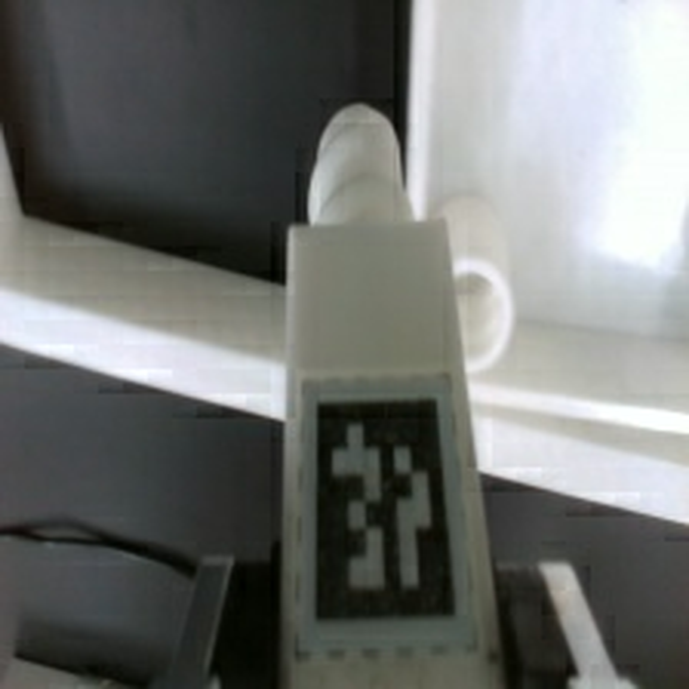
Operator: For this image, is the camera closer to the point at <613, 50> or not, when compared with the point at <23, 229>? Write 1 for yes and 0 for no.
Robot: 1
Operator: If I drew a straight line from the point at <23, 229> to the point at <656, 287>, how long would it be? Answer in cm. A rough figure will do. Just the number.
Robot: 29
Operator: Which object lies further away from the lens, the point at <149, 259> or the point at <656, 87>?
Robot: point at <149, 259>
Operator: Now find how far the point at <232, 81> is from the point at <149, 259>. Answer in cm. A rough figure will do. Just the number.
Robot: 7
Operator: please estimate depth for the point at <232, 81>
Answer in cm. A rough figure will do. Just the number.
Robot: 20
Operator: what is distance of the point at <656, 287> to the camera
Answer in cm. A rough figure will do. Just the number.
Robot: 20
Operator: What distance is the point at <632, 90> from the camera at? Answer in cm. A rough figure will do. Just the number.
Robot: 18
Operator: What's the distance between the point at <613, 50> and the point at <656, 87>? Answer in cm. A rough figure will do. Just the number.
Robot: 2
